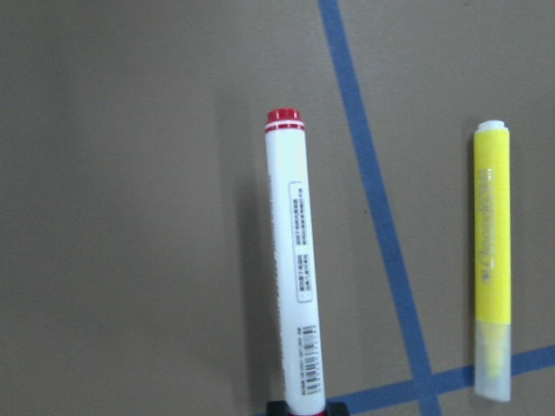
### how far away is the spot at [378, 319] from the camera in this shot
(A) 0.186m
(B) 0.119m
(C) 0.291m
(A) 0.186m

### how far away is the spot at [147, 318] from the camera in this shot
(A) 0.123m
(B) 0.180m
(B) 0.180m

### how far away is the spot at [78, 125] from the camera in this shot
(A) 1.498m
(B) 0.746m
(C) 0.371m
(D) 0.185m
(D) 0.185m

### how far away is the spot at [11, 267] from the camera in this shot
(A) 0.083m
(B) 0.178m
(B) 0.178m

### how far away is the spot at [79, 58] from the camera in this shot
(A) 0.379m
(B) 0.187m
(B) 0.187m

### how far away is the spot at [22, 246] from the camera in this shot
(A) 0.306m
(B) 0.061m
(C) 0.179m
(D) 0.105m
(C) 0.179m

